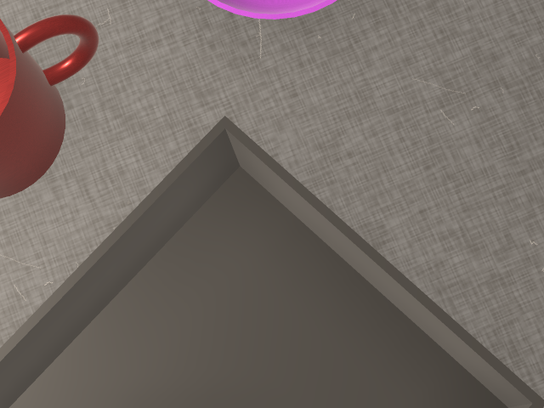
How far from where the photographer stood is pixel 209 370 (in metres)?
0.547

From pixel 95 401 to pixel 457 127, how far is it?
24.4 cm

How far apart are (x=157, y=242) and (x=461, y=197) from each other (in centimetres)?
16.5

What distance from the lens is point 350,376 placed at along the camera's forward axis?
0.542m

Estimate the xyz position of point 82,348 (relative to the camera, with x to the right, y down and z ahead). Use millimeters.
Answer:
(-101, 77, 555)

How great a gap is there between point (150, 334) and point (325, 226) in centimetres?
11.6

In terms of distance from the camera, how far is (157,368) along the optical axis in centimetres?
54.9

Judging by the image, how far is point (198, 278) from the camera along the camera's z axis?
1.832 feet

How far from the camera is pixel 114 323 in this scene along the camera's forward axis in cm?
55.6

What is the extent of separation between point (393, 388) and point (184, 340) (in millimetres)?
113

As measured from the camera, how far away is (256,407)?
0.541 meters

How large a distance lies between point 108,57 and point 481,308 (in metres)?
0.250

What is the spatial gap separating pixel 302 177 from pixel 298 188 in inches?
3.10

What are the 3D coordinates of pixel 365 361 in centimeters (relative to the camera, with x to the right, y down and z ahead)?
(4.9, 8.2, 54.3)

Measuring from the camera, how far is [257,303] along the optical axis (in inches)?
21.78

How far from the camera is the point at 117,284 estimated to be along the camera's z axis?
0.546 metres

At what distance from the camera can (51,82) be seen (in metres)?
0.566

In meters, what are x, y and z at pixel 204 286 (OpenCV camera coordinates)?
(-0.036, 0.044, 0.557)
